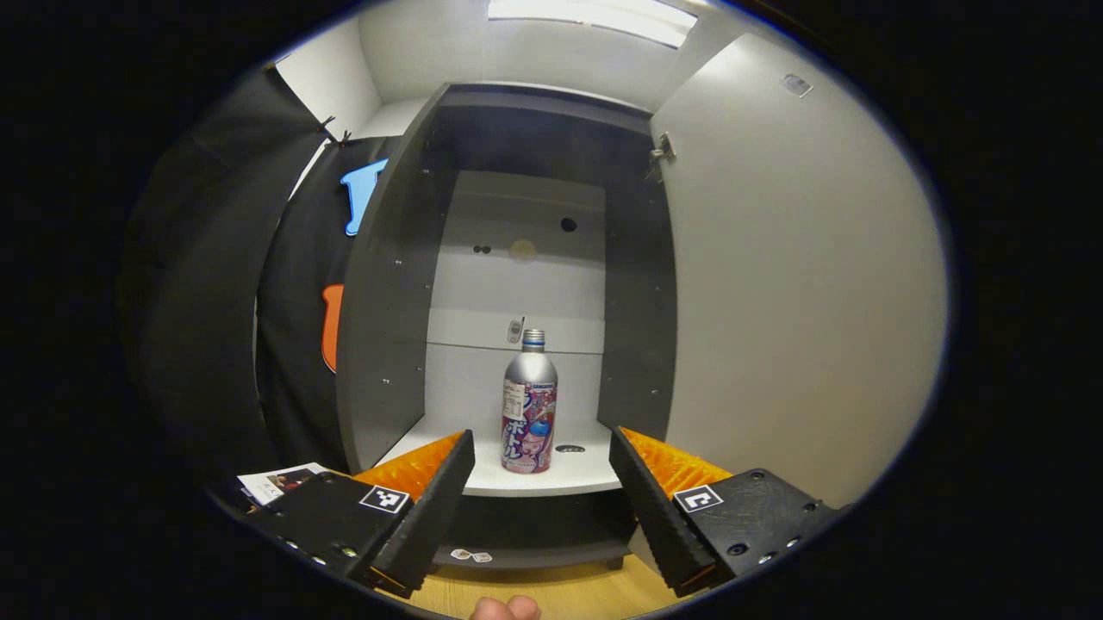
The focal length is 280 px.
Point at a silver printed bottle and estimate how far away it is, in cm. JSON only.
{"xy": [530, 390], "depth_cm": 27.3}
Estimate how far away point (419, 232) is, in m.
0.356
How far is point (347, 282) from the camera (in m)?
0.196
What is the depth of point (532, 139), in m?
0.398
